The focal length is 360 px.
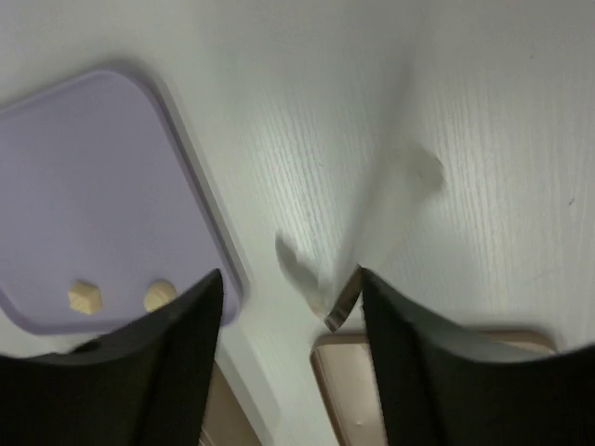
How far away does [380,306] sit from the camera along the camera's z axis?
0.106 m

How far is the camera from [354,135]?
8.80 inches

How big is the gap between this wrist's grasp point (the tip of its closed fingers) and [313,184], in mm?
110

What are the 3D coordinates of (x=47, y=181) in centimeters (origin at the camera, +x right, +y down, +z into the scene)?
(-21.4, -3.7, 31.1)

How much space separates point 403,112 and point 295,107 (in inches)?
2.55

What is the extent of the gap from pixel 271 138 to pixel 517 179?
0.151 meters

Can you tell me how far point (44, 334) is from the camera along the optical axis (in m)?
0.417

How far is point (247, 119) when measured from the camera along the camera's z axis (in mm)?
237

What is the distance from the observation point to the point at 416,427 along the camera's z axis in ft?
0.250

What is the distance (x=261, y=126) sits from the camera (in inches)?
9.32

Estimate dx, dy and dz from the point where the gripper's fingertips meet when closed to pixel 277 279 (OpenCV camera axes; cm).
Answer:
(-1.3, 2.4, 14.7)

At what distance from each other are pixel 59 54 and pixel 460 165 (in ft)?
0.912

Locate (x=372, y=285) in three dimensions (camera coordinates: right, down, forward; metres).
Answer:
(0.025, 0.020, 0.119)

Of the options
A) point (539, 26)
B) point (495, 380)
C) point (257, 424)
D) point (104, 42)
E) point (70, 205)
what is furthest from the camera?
point (257, 424)

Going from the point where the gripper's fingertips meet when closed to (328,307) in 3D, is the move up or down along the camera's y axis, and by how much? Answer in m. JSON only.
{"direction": "down", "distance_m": 0.047}

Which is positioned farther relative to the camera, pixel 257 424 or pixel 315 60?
pixel 257 424

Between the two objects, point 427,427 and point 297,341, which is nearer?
point 427,427

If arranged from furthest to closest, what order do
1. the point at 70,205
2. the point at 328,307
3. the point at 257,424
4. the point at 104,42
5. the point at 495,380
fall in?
the point at 257,424
the point at 70,205
the point at 328,307
the point at 104,42
the point at 495,380

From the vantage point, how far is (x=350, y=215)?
25.0 cm

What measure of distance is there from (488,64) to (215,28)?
15.5 cm

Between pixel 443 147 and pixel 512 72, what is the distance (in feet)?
0.162

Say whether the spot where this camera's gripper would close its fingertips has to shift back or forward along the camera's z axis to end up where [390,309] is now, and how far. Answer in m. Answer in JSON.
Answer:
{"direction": "back", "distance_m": 0.052}

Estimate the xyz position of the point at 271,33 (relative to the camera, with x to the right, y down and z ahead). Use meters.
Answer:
(-0.014, -0.110, 0.208)

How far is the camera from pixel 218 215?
280 mm

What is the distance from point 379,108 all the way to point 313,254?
11.6cm

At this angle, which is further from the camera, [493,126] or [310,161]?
[310,161]

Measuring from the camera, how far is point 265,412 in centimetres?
39.3
